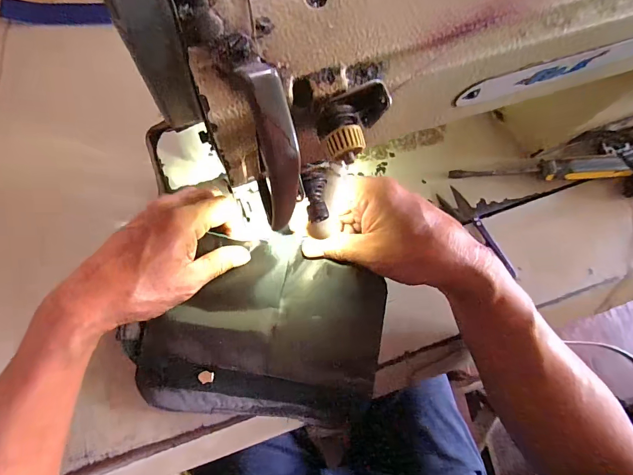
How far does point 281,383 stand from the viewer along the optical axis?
293 millimetres

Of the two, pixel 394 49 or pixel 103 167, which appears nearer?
pixel 394 49

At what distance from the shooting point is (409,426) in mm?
484

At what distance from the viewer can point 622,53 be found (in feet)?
0.661

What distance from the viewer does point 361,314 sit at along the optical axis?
0.991 feet

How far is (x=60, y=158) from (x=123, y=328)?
0.181 metres

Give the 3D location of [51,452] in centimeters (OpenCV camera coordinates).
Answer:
(-17.9, 14.5, 23.4)

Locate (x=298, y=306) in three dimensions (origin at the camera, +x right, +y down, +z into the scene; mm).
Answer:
(-15, 57, 303)

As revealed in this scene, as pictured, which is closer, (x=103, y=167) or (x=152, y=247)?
(x=152, y=247)

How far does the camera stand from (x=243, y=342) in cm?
29.3

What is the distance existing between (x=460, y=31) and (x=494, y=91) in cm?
5.1

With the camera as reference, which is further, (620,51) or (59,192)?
(59,192)

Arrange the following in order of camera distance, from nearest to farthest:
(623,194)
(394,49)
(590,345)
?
(394,49), (623,194), (590,345)

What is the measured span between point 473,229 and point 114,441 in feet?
1.203

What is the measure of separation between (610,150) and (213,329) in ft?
1.313

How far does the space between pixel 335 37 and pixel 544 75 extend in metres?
0.114

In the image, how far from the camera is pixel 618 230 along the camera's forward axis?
14.84 inches

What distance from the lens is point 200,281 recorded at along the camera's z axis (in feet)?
0.851

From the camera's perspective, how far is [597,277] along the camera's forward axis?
36.9 cm

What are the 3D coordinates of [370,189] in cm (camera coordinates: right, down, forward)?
(3.7, -3.3, 26.5)

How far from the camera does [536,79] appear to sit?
0.619 feet

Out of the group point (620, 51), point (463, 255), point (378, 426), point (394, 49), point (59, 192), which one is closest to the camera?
point (394, 49)

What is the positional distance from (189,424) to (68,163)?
0.881 feet
